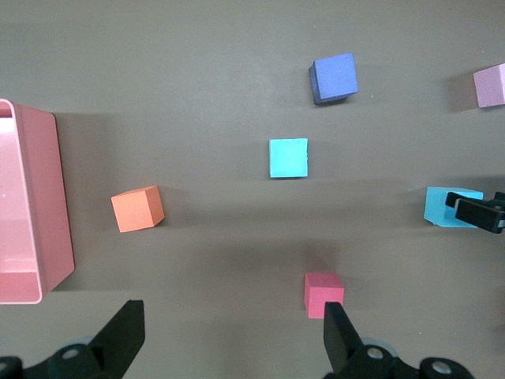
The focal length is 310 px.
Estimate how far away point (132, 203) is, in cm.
50.3
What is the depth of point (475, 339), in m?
0.59
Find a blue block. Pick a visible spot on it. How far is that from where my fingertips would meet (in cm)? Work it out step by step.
Where the fingertips would meet: pixel (235, 308), depth: about 16.4 cm
Blue block: pixel (288, 153), depth: about 48.6 cm
Forward = object depth - fingertip depth = 48.6 - 16.4 = 32.2 cm
Right of the fingertips: about 6.3 cm
Down from the fingertips: about -12.4 cm
Straight-line distance = sqrt(forward^2 + right^2 + down^2) = sqrt(32.2^2 + 6.3^2 + (-12.4)^2) = 35.1 cm
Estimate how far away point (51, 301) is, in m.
0.60
